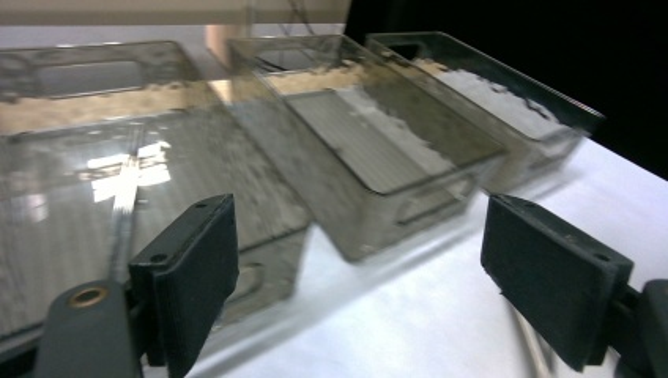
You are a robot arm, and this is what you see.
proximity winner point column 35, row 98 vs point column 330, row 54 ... Point column 35, row 98.
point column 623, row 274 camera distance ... 2.5 inches.
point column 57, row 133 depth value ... 12.2 inches.
